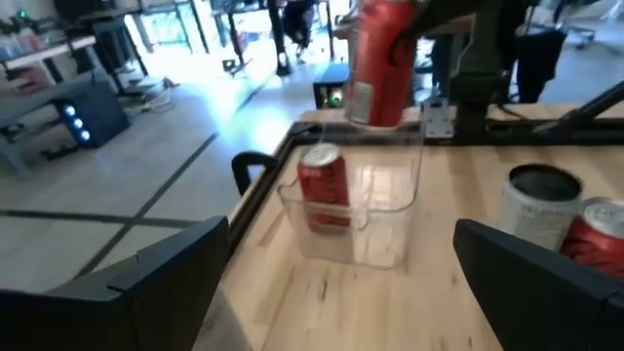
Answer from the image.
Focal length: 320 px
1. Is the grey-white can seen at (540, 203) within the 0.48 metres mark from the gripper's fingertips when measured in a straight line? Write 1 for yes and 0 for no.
1
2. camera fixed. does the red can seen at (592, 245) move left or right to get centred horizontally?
Left
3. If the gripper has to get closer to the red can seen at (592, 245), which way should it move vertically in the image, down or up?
Down
